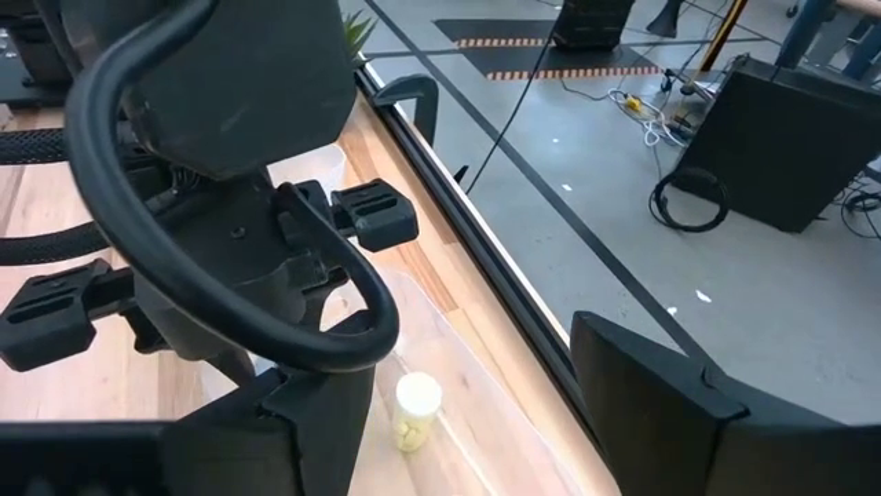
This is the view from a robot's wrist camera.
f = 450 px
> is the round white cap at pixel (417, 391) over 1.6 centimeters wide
Yes.
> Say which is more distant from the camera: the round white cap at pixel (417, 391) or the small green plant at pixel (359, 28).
The small green plant.
